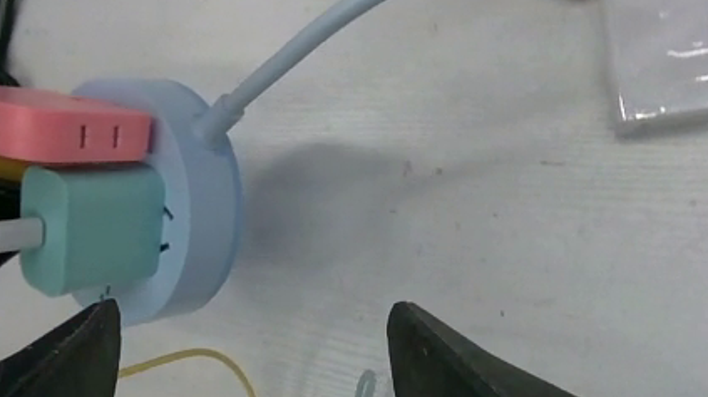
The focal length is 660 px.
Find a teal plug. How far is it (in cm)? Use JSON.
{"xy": [102, 216], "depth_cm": 21.8}
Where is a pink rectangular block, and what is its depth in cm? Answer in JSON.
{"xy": [29, 124], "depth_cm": 19.6}
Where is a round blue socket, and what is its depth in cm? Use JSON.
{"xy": [203, 186], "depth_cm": 23.7}
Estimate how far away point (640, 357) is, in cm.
25.3
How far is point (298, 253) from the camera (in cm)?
33.2
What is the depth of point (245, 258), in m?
0.349
